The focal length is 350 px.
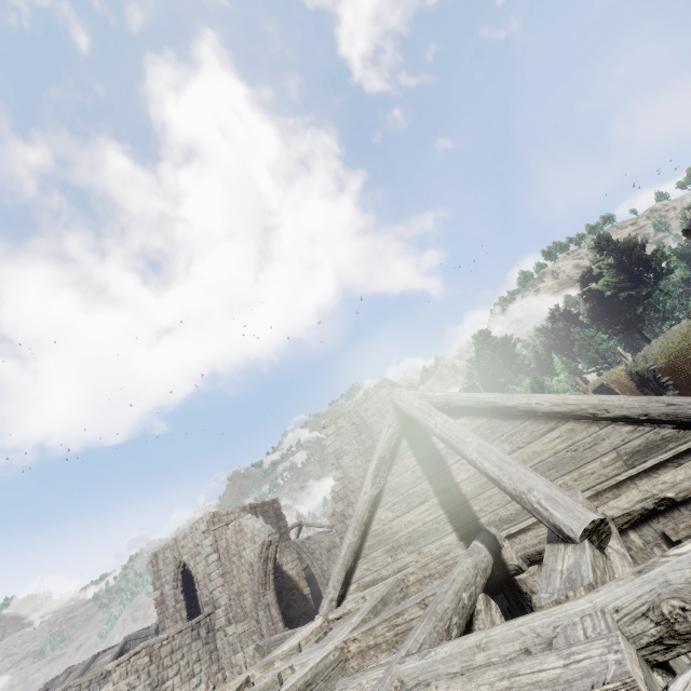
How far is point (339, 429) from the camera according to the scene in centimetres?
1725

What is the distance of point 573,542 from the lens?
3.48 metres

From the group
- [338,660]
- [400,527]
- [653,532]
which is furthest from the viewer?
[400,527]

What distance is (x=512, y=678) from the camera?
1764mm

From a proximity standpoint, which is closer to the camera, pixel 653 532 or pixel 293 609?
pixel 653 532

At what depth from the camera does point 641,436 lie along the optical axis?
18.7ft

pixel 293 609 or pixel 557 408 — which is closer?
pixel 557 408

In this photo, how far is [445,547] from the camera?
23.0 ft

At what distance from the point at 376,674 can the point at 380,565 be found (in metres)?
5.01

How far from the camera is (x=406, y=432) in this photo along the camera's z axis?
789 cm

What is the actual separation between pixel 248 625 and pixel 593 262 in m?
46.0

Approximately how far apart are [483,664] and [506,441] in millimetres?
4728

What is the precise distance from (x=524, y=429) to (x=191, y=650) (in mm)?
19283

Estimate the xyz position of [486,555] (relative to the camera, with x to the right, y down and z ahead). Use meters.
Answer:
(2.24, 3.34, 5.49)

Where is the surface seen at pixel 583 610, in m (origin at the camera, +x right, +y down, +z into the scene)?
(1.61, 1.80, 2.34)

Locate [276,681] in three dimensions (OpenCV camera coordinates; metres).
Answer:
(-0.36, 1.75, 1.80)

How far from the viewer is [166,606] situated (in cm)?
1983

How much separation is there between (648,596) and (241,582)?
67.5 feet

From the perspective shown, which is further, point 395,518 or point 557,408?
point 395,518

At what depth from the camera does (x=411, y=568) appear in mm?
7270

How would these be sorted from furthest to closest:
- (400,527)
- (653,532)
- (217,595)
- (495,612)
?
(217,595) → (400,527) → (653,532) → (495,612)

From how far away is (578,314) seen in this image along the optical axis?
52.0 metres

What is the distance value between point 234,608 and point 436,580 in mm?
15735
